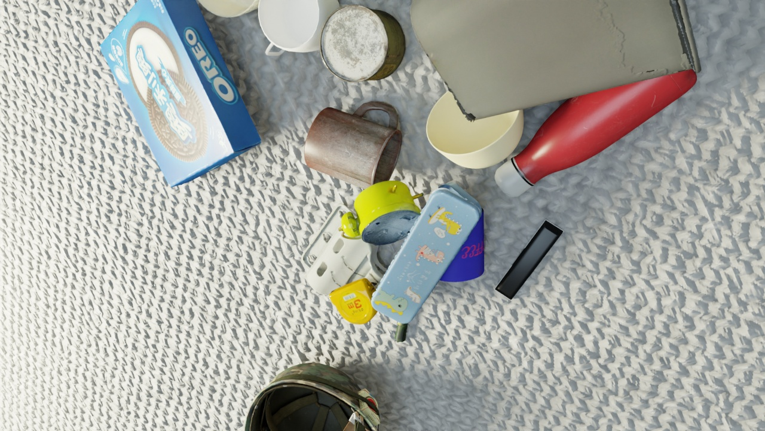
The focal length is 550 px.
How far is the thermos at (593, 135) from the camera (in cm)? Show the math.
Opposite edges: (505, 193), (691, 70)
Physical span parallel to the image plane ≈ 25.9 cm
Apparent span = √((691 − 505)² + (193 − 70)²) = 223 px
Distance = focal length × physical span ÷ apparent span = 550 × 25.9 ÷ 223 = 63.9 cm
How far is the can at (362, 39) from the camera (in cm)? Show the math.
Opposite edges: (320, 43), (405, 43)
Physical span parallel to the image plane ≈ 10.8 cm
Apparent span = 405 − 320 = 85 px
Distance = focal length × physical span ÷ apparent span = 550 × 10.8 ÷ 85 = 69.9 cm
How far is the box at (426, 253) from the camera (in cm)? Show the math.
Opposite edges: (464, 190), (385, 315)
Physical span parallel to the image plane ≈ 18.4 cm
Apparent span = √((464 − 385)² + (315 − 190)²) = 148 px
Distance = focal length × physical span ÷ apparent span = 550 × 18.4 ÷ 148 = 68.4 cm
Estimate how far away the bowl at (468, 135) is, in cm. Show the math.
Opposite edges: (426, 120), (518, 143)
Physical span parallel to the image plane ≈ 11.6 cm
Apparent span = √((518 − 426)² + (143 − 120)²) = 95 px
Distance = focal length × physical span ÷ apparent span = 550 × 11.6 ÷ 95 = 67.2 cm
